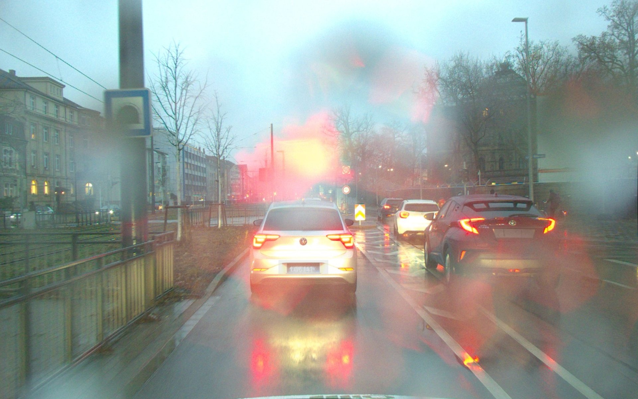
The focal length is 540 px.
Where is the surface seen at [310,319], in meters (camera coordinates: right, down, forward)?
(-0.19, 1.69, 7.70)

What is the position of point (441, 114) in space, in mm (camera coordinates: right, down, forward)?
(13164, -8714, 60423)

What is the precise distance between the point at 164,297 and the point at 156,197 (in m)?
1.38

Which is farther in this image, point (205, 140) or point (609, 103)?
point (609, 103)

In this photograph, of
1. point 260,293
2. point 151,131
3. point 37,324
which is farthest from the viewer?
point 260,293

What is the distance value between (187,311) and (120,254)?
9.47 m

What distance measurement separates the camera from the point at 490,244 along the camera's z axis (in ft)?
26.9

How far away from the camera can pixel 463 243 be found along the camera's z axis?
8.34 metres

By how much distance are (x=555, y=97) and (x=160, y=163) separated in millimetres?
39623

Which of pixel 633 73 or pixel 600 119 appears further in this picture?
pixel 633 73

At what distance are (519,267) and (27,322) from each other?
664cm

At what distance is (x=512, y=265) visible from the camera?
8.11 m

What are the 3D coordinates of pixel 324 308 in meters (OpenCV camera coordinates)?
(0.01, 1.54, 7.70)

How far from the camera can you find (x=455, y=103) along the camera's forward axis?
55.0 meters

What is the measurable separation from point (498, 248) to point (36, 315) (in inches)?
250

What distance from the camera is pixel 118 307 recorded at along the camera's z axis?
240 inches

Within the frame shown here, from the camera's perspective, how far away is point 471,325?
8.18 m

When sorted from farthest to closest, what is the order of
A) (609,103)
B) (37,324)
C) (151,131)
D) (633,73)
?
(633,73) → (609,103) → (151,131) → (37,324)

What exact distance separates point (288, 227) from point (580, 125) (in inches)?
1501

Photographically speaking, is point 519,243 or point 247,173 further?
point 519,243

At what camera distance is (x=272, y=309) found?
767 centimetres

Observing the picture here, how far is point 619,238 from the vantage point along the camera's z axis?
19024 mm

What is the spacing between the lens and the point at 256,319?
7628 millimetres
